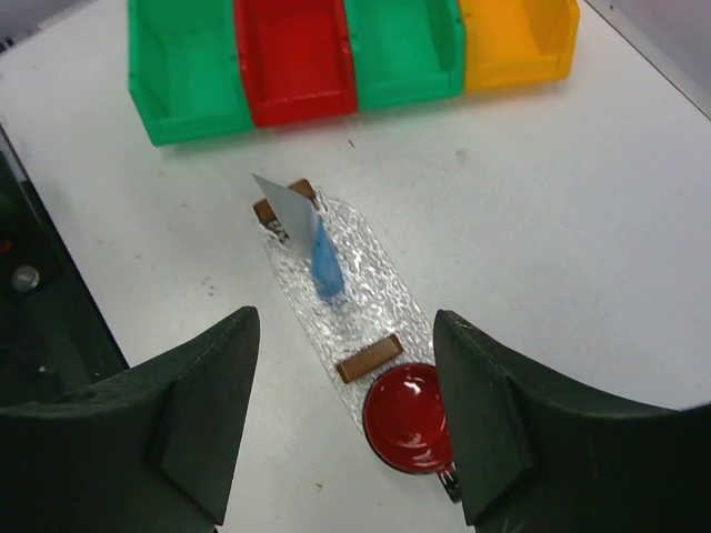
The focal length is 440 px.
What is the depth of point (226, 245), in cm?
49.8
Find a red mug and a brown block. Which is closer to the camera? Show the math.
Red mug: pixel (403, 410), depth ≈ 43.1 cm
Brown block: pixel (371, 358), depth ≈ 37.7 cm
Compare the depths: 37.7 < 43.1
Answer: brown block
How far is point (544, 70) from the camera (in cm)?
48.6
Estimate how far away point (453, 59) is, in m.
0.48
